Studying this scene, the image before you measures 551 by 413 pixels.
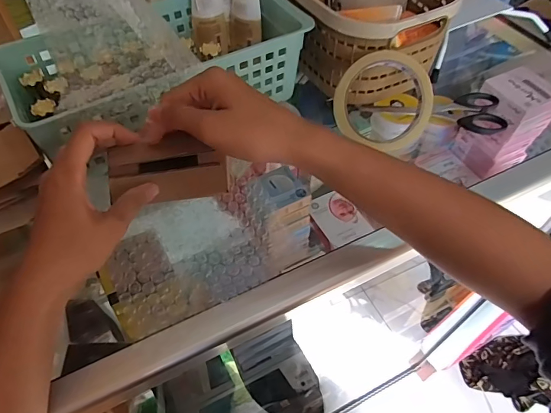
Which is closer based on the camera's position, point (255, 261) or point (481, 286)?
point (481, 286)

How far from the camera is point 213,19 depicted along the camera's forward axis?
1.582 feet

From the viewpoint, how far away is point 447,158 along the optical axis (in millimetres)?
687

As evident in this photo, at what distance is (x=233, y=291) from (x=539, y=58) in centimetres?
52.2

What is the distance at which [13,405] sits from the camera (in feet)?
0.766

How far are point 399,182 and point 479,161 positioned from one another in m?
0.432

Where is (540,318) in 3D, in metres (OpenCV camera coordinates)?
(0.174, 0.075, 0.271)

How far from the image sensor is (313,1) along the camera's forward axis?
431 millimetres

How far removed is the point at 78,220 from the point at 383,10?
34.5cm

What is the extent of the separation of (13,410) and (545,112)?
673 millimetres

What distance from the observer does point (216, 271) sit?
344 mm

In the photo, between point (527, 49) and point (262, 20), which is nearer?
point (262, 20)

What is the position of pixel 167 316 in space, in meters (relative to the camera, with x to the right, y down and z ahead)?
(-0.087, 0.089, 0.316)

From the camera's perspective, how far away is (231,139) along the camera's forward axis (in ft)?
0.934

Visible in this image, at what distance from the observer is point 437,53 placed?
498mm

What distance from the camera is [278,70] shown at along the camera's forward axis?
44.6 centimetres

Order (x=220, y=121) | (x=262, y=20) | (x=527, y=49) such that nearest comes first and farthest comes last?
1. (x=220, y=121)
2. (x=262, y=20)
3. (x=527, y=49)

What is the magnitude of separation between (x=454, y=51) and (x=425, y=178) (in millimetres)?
507

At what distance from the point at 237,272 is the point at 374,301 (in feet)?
3.945

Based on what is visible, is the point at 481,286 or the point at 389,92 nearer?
the point at 481,286

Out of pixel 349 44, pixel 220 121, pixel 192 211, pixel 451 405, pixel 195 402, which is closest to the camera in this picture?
pixel 220 121

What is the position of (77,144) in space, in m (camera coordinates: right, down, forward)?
(-0.142, -0.043, 0.289)

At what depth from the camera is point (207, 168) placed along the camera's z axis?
348mm
